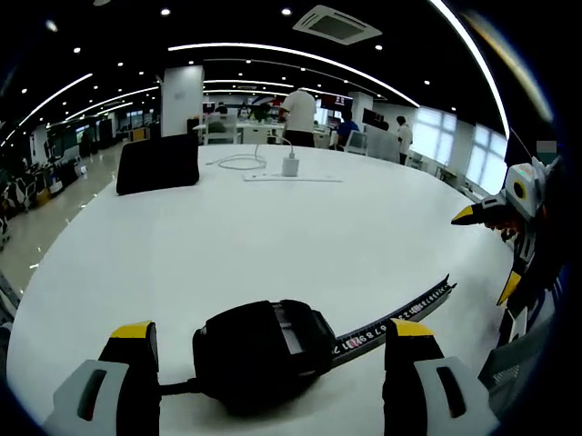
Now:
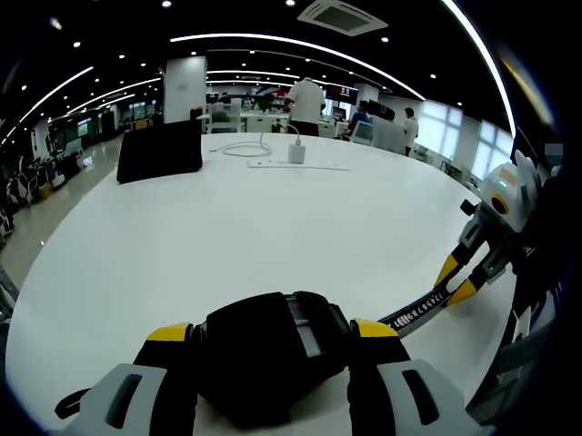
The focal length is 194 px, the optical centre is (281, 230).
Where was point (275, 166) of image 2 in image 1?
[270, 179]
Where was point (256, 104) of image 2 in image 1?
[252, 113]
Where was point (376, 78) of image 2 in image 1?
[371, 86]
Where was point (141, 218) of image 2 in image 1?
[141, 230]
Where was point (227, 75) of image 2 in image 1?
[224, 85]
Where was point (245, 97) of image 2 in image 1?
[241, 107]
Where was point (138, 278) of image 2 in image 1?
[140, 288]
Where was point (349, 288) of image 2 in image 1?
[339, 297]
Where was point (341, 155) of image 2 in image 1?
[335, 166]
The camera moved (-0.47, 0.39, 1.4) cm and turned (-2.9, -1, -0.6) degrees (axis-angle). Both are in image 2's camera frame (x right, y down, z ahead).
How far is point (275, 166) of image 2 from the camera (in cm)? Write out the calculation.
Same point in image 1: (270, 179)
Lens distortion: small
Corrected for the turn = (270, 179) rotated by (2.9, 1, 0.6) degrees = (274, 168)
Disparity in y = 168 − 166 = 2 px, too small to triangulate
Estimated depth ≈ 47.0 cm
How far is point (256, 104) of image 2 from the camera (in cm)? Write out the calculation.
Same point in image 1: (252, 113)
Lens distortion: too large to triangulate
Estimated depth ≈ 318.0 cm
